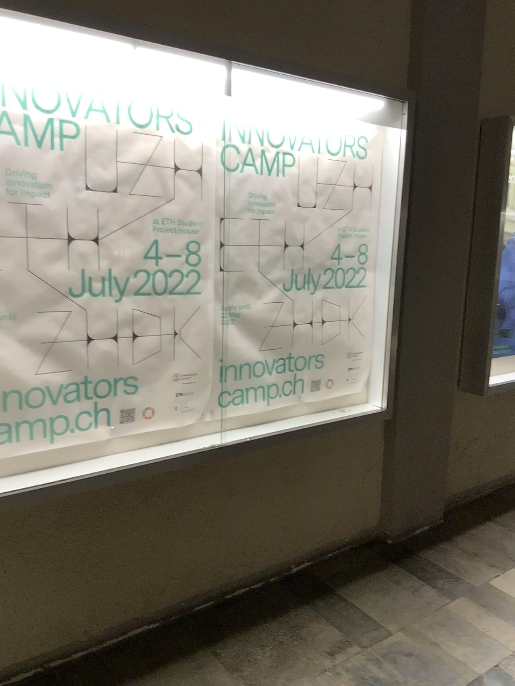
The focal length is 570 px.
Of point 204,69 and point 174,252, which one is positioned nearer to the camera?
point 204,69

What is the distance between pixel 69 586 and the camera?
2.09 metres

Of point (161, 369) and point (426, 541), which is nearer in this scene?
point (161, 369)

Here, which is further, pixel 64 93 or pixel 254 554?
pixel 254 554

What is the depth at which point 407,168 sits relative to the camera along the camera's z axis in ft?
8.66

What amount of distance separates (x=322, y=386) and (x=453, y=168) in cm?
130

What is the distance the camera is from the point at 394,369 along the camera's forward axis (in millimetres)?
2865

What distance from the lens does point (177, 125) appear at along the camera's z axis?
2.02m

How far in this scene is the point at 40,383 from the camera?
74.1 inches

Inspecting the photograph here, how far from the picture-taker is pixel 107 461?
6.58ft

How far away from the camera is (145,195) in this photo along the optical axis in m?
1.99

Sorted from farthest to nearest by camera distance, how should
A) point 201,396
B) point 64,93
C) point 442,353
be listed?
point 442,353 > point 201,396 > point 64,93

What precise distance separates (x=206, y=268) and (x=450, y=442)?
2002 mm

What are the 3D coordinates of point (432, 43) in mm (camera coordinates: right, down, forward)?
(812, -1355, 2645)

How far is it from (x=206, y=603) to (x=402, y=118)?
89.4 inches

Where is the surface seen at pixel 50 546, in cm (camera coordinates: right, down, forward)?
(-73, 75, 202)

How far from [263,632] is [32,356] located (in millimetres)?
1432

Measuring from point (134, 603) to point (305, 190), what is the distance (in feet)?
5.93

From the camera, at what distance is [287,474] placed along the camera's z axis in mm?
2629

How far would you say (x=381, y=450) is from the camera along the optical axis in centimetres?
297

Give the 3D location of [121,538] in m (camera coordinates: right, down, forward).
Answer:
(-0.52, 0.77, 2.18)

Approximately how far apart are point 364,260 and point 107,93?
1.34 m

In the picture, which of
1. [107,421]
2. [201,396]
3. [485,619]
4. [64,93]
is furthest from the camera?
[485,619]
